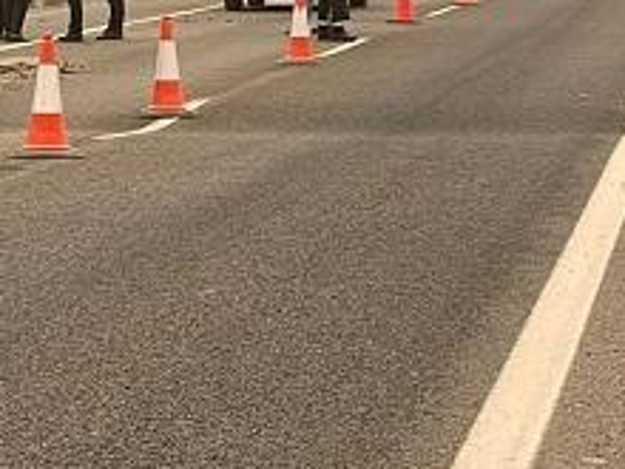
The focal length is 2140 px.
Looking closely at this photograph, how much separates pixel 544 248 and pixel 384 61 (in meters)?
12.0

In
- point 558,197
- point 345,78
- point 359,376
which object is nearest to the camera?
point 359,376

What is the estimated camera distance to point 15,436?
19.9ft

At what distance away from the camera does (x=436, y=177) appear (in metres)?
12.1

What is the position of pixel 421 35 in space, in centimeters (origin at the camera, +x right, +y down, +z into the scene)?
(133, -243, 2611)

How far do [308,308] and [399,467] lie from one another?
7.58 feet

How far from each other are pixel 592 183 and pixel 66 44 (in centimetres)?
1308

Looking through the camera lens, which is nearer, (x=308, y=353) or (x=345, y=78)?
(x=308, y=353)

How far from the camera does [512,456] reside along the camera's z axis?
598 cm

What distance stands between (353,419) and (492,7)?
28384 millimetres

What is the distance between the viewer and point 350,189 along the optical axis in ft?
37.8

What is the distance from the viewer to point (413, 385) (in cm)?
685

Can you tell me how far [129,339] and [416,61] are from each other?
14422 mm

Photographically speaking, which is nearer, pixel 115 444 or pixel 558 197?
pixel 115 444

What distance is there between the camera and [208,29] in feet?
89.2

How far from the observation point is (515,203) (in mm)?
11082

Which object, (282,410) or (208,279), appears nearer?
(282,410)

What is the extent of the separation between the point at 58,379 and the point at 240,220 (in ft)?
11.8

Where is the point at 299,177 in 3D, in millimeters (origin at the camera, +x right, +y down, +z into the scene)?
(-72, -318, 11988)

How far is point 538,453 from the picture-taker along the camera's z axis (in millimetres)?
6027

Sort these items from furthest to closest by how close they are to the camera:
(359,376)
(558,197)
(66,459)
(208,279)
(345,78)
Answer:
(345,78) → (558,197) → (208,279) → (359,376) → (66,459)

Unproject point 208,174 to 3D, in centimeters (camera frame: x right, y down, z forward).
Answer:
(-58, -34, 1205)

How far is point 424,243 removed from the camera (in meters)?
9.73
